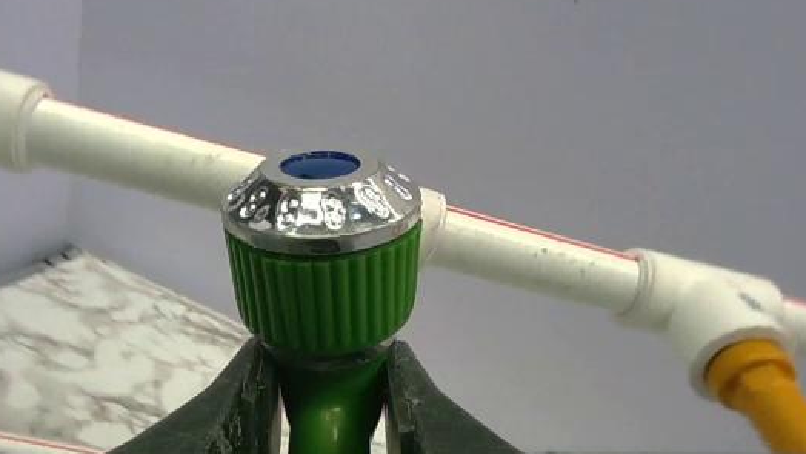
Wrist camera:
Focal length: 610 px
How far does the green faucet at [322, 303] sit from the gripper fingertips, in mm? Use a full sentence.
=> The separation between the fingertips and the green faucet at [322, 303] measures 48 mm.
